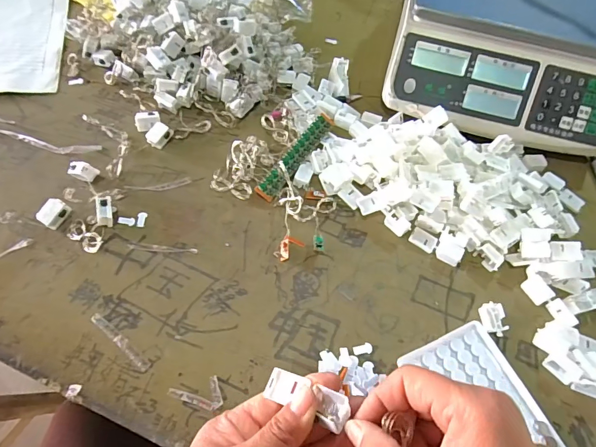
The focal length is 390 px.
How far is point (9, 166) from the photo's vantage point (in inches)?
17.04

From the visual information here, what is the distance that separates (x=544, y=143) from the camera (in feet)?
1.584

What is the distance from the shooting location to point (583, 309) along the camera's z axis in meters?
0.386

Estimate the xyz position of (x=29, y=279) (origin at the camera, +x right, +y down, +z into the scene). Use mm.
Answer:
(-252, 52, 367)

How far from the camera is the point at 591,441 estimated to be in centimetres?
33.3

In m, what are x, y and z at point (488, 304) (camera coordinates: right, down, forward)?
(0.184, 0.079, 0.379)

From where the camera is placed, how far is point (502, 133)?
473mm

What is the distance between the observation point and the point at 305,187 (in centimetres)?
43.8

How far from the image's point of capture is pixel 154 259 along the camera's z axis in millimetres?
387

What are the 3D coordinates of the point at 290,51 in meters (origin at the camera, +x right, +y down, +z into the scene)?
(-0.010, -0.231, 0.527)

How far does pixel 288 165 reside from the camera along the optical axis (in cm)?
43.9

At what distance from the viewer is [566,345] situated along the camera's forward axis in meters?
0.360

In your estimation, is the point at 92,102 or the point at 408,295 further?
the point at 92,102

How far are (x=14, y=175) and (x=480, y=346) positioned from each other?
0.508 m

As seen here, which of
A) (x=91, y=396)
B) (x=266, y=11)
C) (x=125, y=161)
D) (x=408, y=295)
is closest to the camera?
(x=91, y=396)

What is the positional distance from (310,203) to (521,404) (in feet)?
0.885

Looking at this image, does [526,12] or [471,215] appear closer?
[471,215]

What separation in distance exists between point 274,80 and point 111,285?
317 millimetres

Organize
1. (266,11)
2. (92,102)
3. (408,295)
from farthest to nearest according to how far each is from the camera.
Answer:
(266,11), (92,102), (408,295)

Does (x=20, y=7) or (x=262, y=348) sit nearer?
(x=262, y=348)

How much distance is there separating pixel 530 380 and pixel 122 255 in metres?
0.400

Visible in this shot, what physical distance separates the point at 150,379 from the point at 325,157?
289 mm

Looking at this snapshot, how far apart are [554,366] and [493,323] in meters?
0.060
